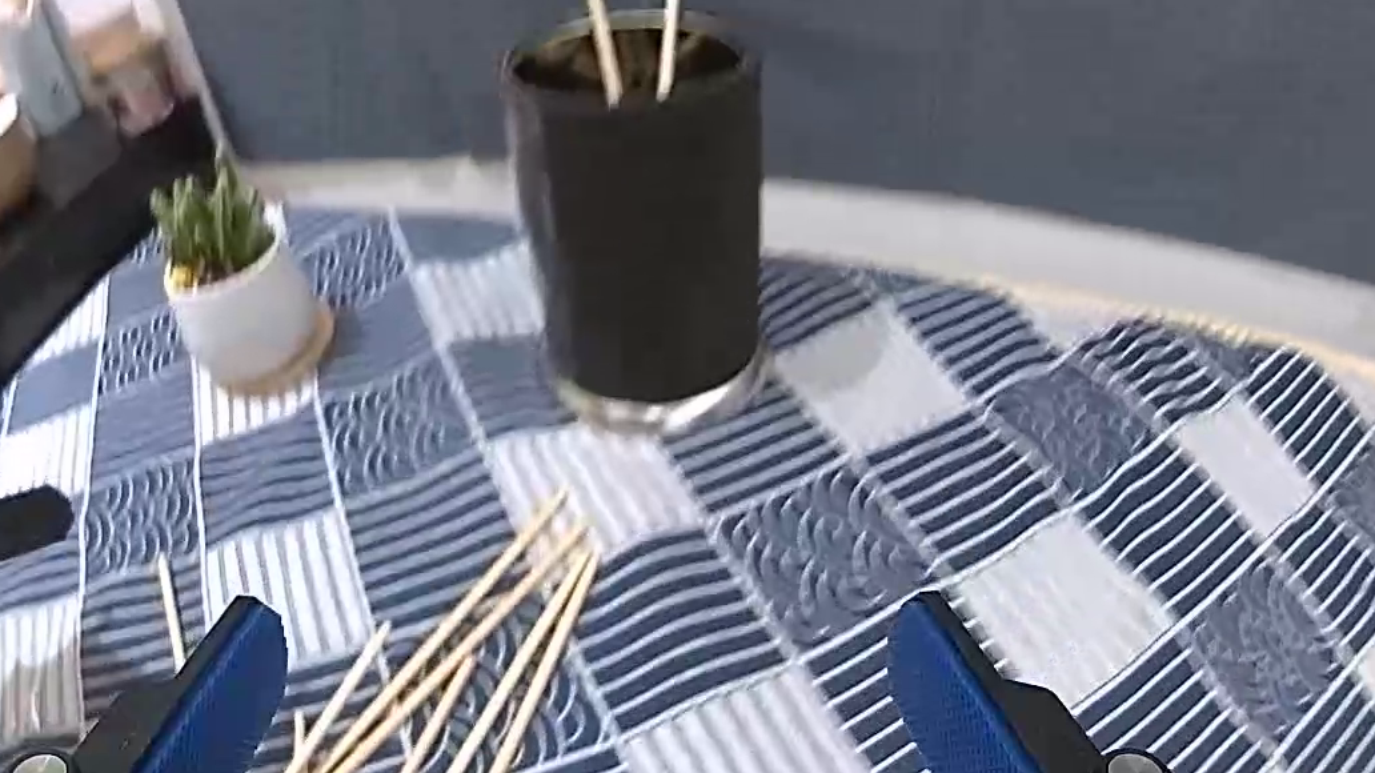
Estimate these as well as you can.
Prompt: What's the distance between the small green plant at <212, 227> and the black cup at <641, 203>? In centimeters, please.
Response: 23.1

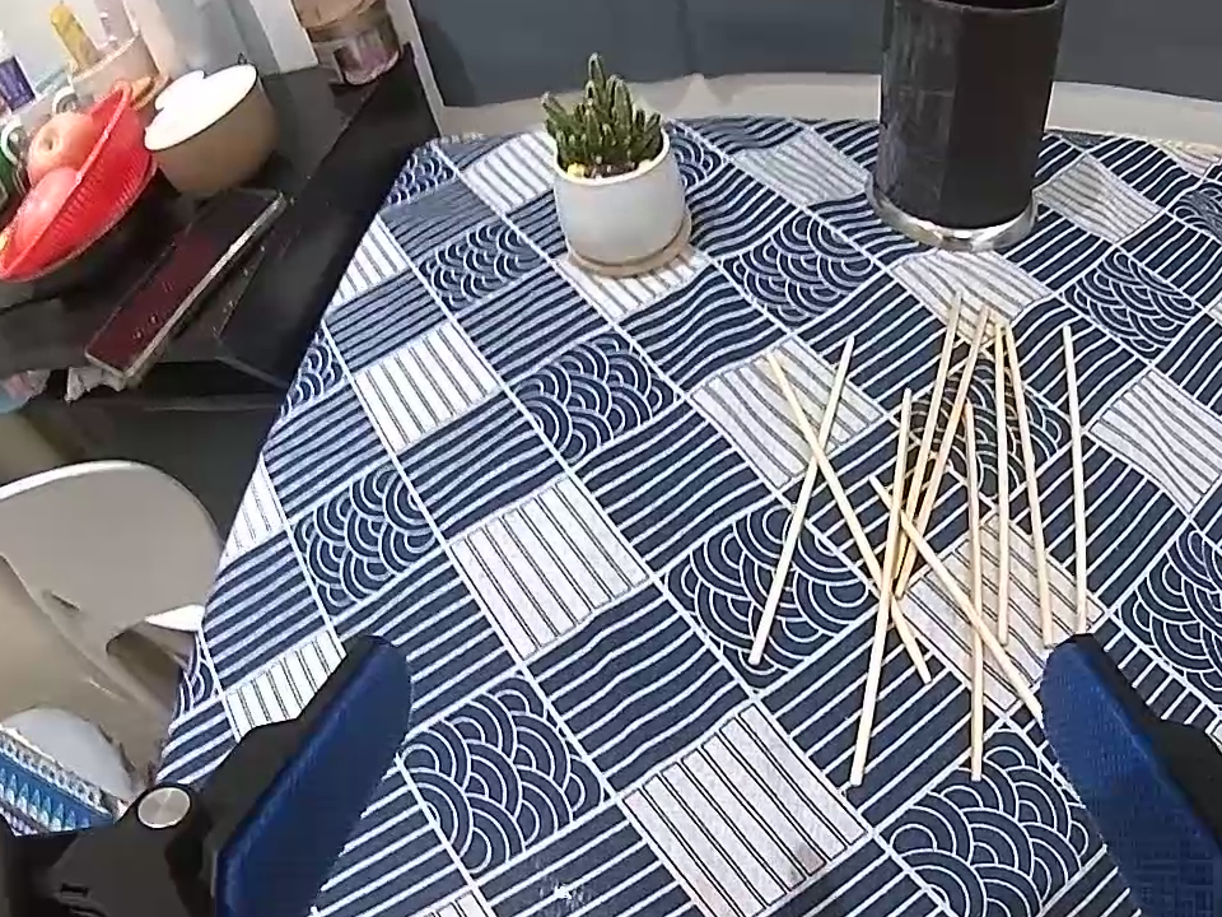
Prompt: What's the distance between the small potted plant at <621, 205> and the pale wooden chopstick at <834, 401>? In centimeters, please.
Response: 16.6

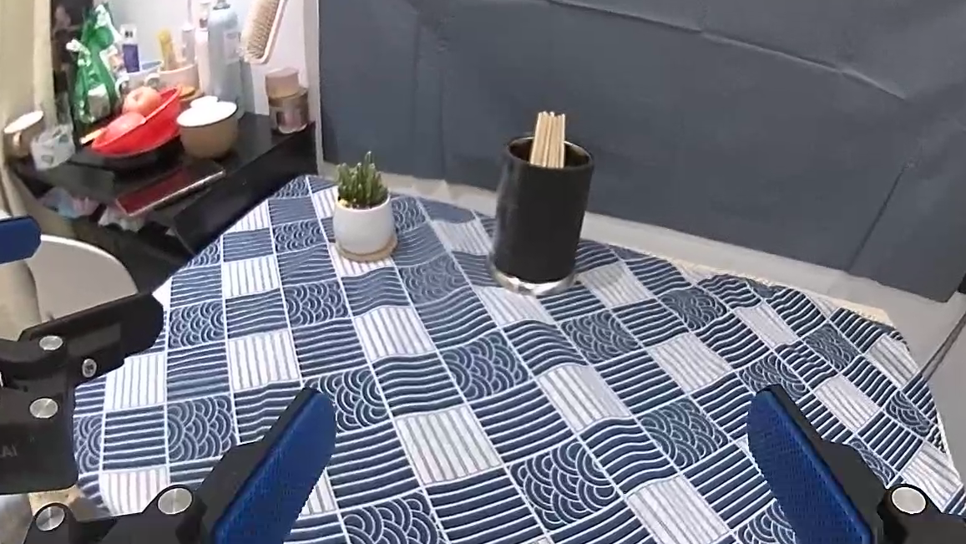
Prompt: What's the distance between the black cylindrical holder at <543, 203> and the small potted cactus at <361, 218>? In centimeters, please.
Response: 22.0

